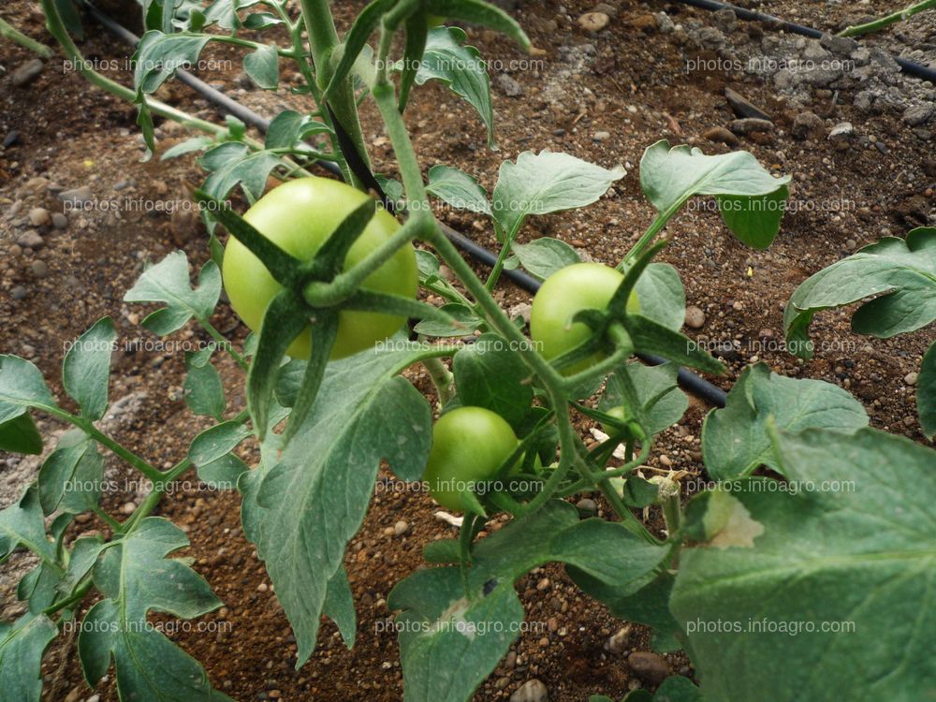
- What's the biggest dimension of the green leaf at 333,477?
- 12.8 centimetres.
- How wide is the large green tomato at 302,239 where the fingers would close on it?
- 5.8 centimetres.
